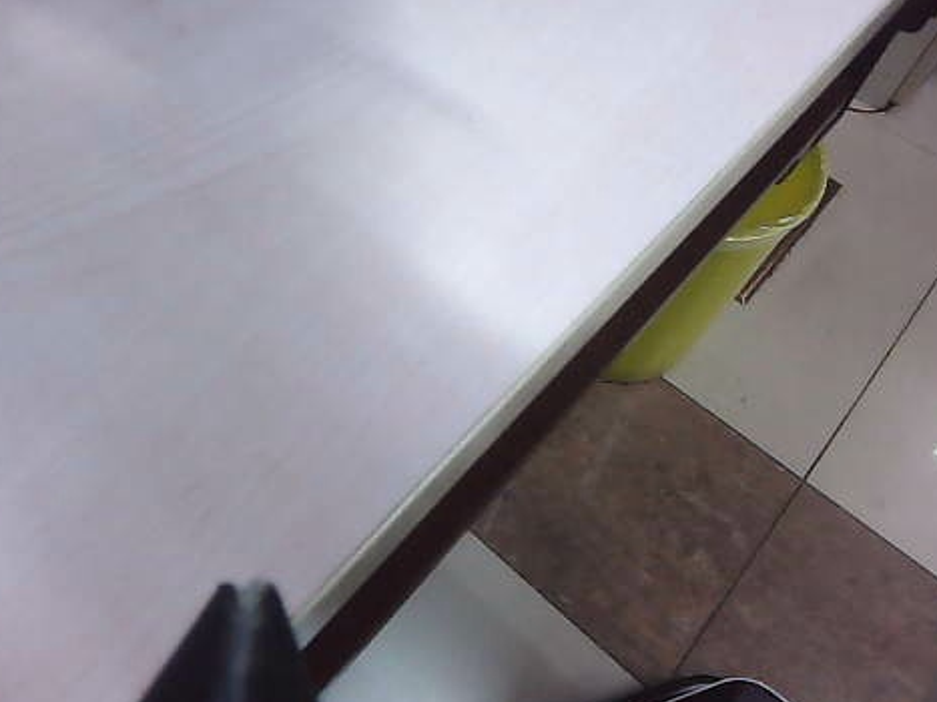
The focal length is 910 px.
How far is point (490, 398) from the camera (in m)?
0.19
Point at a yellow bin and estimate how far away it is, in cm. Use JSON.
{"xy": [789, 203], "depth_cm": 84.3}
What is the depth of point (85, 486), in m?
0.17
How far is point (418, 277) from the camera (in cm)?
20.9
